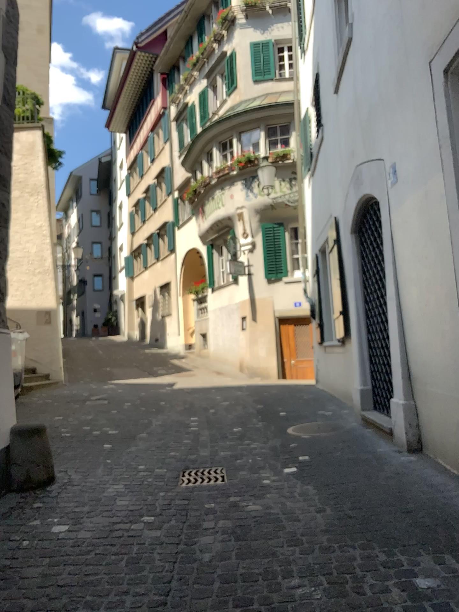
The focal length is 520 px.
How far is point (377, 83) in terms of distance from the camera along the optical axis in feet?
15.4

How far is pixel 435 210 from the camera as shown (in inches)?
140

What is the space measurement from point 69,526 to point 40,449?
1.06 meters

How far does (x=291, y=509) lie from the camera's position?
328 centimetres

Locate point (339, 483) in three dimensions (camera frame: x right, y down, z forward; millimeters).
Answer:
(785, 1287, 3715)

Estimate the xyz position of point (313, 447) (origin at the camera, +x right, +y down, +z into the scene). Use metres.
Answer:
(0.77, 1.34, 4.82)

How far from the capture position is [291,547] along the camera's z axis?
8.98 feet

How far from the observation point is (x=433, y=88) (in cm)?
345

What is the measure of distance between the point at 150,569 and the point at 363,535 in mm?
1146

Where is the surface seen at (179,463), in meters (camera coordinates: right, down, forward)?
(-0.45, 1.39, 4.49)

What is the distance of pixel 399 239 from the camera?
4328 mm

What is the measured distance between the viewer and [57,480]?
13.4 feet

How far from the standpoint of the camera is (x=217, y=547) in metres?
2.80

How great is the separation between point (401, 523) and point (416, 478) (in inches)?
33.0

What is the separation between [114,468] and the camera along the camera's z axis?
14.4ft
